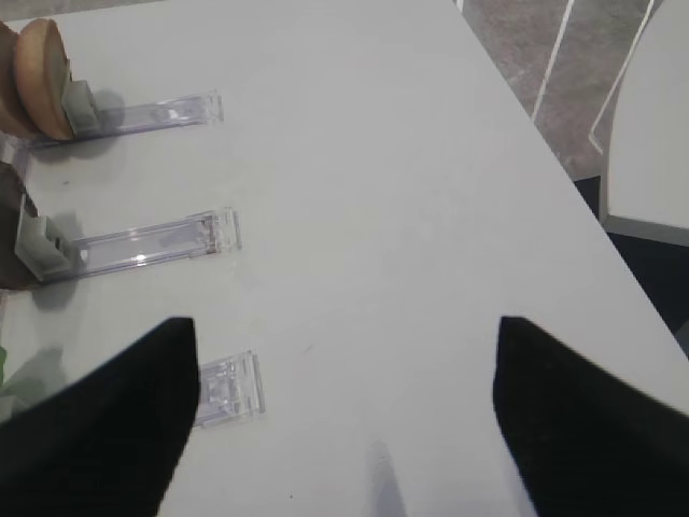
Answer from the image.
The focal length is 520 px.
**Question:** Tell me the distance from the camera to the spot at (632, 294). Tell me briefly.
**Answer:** 36.8cm.

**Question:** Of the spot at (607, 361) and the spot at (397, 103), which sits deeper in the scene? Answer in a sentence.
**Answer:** The spot at (397, 103), it's more distant.

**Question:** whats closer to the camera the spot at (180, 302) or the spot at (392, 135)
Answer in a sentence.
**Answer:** The spot at (180, 302) is nearer the lens.

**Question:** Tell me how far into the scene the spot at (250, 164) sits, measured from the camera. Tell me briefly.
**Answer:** 44.9cm or so.

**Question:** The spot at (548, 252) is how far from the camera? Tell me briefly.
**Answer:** Maybe 39.0cm.

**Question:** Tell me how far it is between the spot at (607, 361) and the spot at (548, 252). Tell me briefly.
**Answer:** Approximately 8.7cm.

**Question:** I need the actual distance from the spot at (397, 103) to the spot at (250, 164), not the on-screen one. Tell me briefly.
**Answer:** Looks like 15.2cm.

